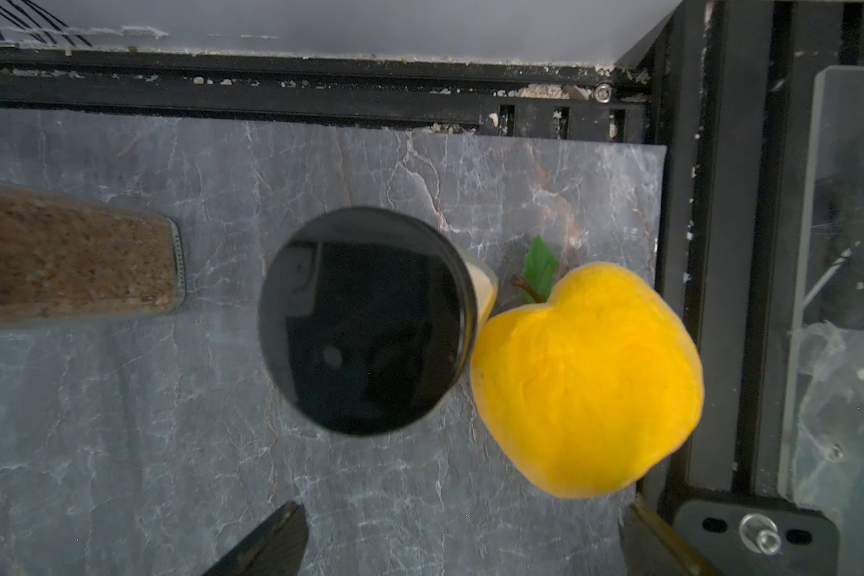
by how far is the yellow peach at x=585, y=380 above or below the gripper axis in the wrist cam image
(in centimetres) 2.1 centimeters up
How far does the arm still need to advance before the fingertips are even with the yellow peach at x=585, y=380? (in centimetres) 1.4 centimeters
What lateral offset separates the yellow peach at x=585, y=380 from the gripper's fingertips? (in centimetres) 3.0 centimeters to the right
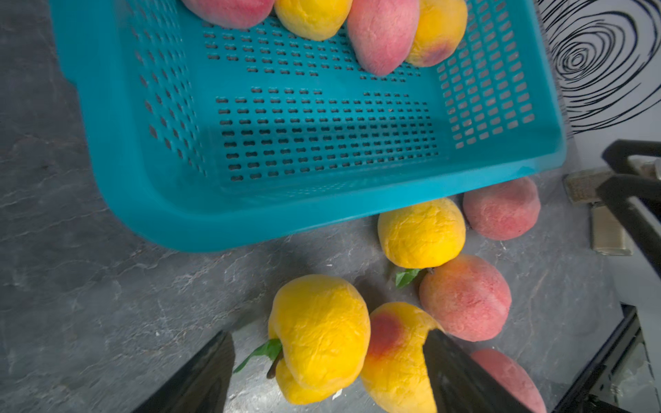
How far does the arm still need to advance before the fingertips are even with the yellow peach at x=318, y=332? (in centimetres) 2.7 centimeters
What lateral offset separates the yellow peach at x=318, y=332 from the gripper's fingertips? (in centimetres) 0.6 centimeters to the left
